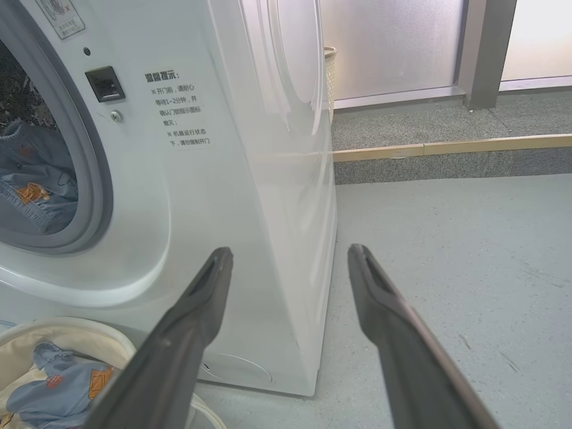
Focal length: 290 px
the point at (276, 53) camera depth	25.9 centimeters
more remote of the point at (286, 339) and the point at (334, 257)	the point at (334, 257)
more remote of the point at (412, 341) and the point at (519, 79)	the point at (519, 79)
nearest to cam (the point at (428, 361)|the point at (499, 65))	the point at (428, 361)
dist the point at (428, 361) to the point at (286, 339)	30.2 centimeters
